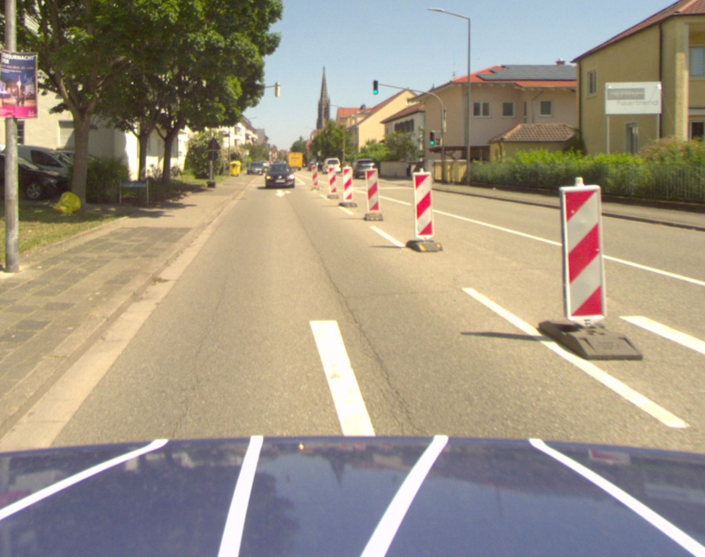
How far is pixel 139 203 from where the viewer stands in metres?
17.5

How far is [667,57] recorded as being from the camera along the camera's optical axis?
22303 mm

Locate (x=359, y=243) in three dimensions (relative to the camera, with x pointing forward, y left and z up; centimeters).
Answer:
(1082, -4, 73)

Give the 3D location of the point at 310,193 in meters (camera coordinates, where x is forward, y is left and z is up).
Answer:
(25.80, 2.19, 4.10)

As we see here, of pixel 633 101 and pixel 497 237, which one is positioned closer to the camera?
pixel 497 237

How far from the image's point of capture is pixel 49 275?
699 cm

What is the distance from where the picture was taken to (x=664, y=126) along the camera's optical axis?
2286 cm

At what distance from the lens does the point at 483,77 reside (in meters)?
37.7

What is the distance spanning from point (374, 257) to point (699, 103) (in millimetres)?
20767

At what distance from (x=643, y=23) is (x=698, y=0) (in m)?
5.67

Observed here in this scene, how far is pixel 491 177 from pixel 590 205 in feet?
31.3

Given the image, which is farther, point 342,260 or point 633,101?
point 633,101

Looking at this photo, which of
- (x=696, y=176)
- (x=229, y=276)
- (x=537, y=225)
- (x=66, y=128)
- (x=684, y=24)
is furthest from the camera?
(x=66, y=128)

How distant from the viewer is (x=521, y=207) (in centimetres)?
1862

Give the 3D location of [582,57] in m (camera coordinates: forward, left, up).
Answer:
(30.10, -12.05, 12.01)

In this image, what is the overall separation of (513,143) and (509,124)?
7.53m

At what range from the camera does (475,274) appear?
8.37 m

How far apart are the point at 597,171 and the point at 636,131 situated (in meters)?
7.84

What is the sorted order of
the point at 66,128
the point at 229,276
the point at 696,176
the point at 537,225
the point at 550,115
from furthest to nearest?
the point at 550,115 → the point at 66,128 → the point at 696,176 → the point at 537,225 → the point at 229,276

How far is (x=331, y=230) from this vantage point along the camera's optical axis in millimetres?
12463

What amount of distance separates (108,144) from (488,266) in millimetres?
24822

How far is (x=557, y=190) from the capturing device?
22.1 meters

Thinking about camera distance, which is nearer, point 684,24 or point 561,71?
point 684,24
